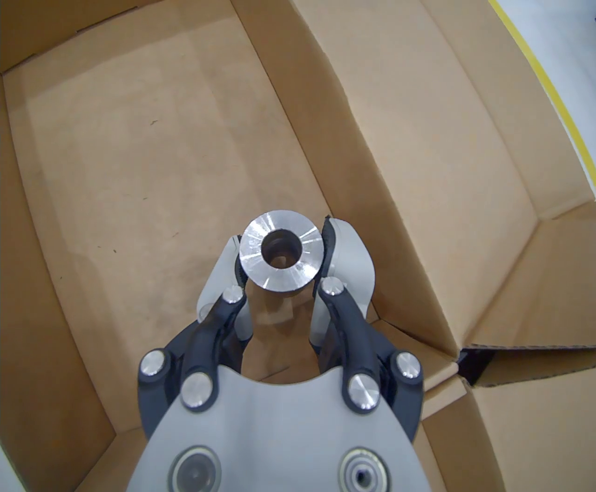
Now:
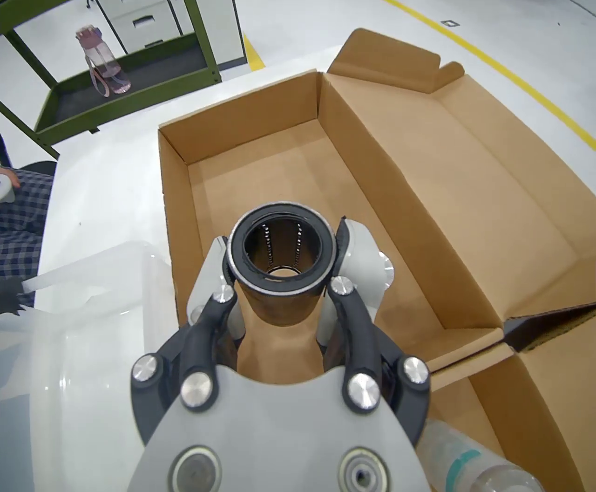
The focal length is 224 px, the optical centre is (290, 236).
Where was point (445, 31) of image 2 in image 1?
out of view
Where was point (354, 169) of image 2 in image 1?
[276, 80]
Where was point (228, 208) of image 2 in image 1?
[69, 146]
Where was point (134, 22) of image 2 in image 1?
out of view
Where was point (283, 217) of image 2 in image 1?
moved
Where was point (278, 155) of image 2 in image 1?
[151, 48]
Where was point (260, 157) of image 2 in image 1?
[119, 51]
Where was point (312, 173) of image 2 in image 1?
[209, 83]
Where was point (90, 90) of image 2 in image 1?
out of view
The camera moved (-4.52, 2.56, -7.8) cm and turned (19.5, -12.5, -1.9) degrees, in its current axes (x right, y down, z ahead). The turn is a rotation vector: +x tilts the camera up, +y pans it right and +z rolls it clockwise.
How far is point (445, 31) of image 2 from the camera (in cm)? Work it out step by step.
Same point in image 1: out of view, so can't triangulate
Depth by eye ≈ 155.2 cm
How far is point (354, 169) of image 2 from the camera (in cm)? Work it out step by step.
Same point in image 1: (276, 80)
Lens distortion: small
Without the rotation = (276, 80) rotated by (-19.5, 12.5, 1.9) degrees = (327, 174)
Disparity in x = 327 − 354 = -27 px
Pixels from centre = 327 − 290 = 37 px
Depth = (focal length × move right − pixels from centre × move ahead) / disparity = (224 × (-4.52) − 37 × (-7.8)) / (-27) = (-1012.48 − (-288.6)) / (-27) = -723.88 / (-27) = 26.8 cm
